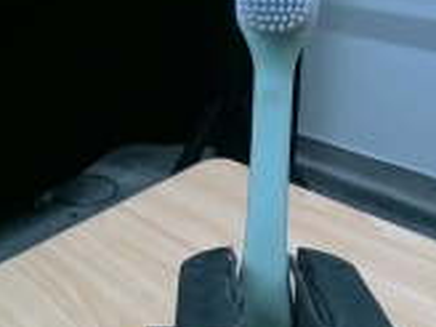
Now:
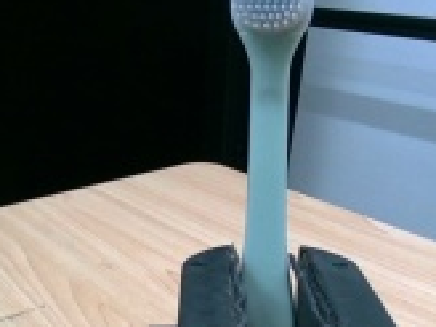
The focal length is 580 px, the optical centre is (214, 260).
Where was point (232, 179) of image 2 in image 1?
[241, 178]
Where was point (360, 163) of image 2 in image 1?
[370, 80]
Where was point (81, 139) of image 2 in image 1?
[92, 90]
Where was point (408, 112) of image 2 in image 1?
[415, 25]
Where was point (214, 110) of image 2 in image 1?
[218, 42]
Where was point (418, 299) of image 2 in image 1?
[405, 306]
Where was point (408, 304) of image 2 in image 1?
[396, 313]
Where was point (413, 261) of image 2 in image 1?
[403, 263]
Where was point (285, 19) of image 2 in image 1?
moved
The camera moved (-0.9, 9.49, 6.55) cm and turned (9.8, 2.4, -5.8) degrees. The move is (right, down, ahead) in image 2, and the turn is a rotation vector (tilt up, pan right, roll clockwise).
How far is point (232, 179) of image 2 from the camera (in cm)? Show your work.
Same point in image 1: (241, 178)
Lens distortion: small
Without the rotation = (241, 178) rotated by (-9.8, -2.4, 5.8) degrees = (220, 280)
Parallax in y = 280 - 179 = 101 px
Pixels from centre = 280 - 260 = 20 px
Depth = (focal length × move down - pixels from centre × move ahead) / parallax = (580 × 9.49 - 20 × 6.55) / 101 = (5504.2 - 131) / 101 = 5373.2 / 101 = 53.2 cm
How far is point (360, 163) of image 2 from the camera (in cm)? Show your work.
Same point in image 1: (370, 80)
Lens distortion: small
Without the rotation = (370, 80) rotated by (-9.8, -2.4, 5.8) degrees = (351, 200)
Parallax in y = 200 - 163 = 37 px
Pixels from centre = 200 - 260 = -60 px
Depth = (focal length × move down - pixels from centre × move ahead) / parallax = (580 × 9.49 - (-60) × 6.55) / 37 = (5504.2 - (-393)) / 37 = 5897.2 / 37 = 159.4 cm
